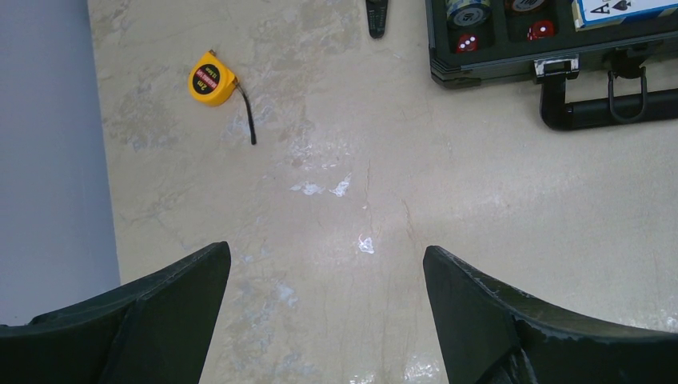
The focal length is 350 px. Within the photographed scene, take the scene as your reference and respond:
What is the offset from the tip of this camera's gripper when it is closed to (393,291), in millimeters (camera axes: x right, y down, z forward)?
(61, 79, 216)

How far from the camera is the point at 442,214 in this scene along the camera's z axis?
0.359 meters

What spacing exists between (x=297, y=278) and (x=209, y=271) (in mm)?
278

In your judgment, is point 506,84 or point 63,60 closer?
point 506,84

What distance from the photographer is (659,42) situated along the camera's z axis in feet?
0.918

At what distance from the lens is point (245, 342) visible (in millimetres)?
402

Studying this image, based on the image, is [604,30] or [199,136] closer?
[604,30]

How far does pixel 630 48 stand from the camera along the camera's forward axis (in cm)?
28.4

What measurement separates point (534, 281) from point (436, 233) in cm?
10.1

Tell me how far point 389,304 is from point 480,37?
281mm

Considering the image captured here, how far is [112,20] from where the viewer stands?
1.673 feet

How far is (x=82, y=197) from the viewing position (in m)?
0.460

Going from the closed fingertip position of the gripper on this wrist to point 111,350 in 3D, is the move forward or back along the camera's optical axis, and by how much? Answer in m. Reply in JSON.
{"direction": "back", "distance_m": 0.077}

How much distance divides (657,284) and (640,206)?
70mm

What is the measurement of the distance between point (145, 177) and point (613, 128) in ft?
1.790

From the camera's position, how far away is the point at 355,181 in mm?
387

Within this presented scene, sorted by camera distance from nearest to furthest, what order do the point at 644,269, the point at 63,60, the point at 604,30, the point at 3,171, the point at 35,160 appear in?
the point at 604,30 < the point at 644,269 < the point at 3,171 < the point at 35,160 < the point at 63,60

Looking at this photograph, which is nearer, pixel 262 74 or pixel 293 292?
pixel 293 292

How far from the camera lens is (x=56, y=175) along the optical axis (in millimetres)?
436

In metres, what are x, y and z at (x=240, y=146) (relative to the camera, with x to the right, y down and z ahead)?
(-0.128, -0.058, 0.430)

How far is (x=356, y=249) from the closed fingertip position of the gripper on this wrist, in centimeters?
23.5

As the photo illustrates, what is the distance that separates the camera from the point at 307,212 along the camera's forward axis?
1.306 feet

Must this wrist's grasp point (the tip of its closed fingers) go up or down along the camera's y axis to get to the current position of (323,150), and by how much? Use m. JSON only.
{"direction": "up", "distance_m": 0.075}

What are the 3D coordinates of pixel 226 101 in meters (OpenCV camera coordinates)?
(-0.150, -0.118, 0.442)

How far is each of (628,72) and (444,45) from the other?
0.518 feet

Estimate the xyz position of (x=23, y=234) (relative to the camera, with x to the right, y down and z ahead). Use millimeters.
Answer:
(-361, 46, 385)

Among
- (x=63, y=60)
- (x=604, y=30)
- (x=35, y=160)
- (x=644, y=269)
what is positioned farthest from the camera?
(x=63, y=60)
